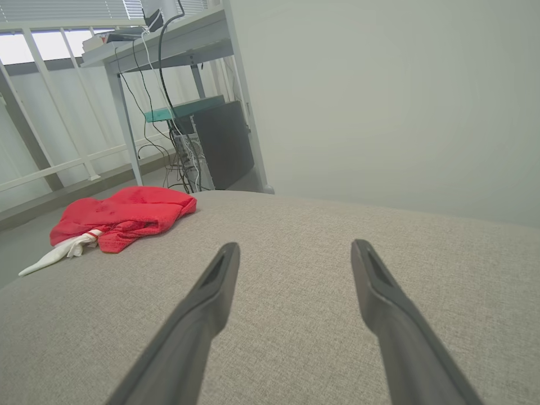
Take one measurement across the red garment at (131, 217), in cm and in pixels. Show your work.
Actual size ≈ 26.0 cm
Opposite edges: (50, 237), (196, 202)
Size in pixels = √((196 - 50)² + (237 - 202)²) = 150 px
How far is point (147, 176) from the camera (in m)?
2.426
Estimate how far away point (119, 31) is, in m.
1.176
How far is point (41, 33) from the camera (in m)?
1.794
